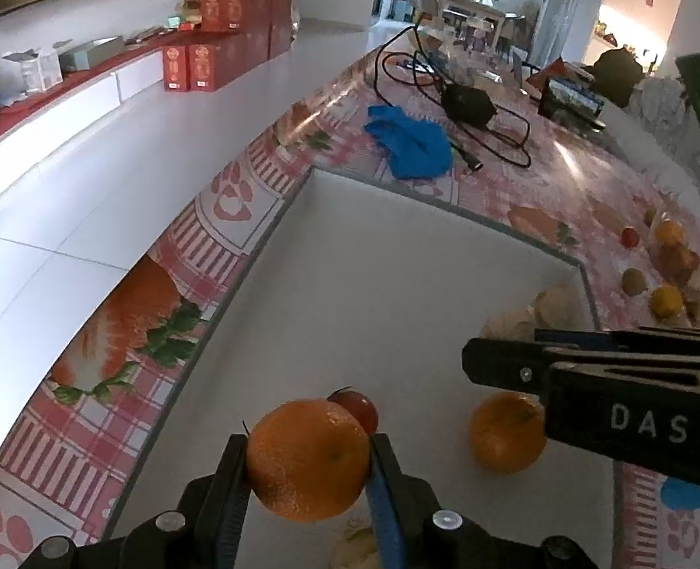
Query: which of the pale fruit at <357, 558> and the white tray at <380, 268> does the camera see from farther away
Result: the white tray
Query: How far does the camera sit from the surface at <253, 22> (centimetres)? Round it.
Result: 196 cm
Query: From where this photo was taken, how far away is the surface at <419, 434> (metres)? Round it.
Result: 0.17 m
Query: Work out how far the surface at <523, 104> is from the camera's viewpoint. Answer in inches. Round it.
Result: 34 in
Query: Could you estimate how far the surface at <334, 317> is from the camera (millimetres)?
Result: 213 mm
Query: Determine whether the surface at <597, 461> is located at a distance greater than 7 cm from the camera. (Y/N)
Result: Y
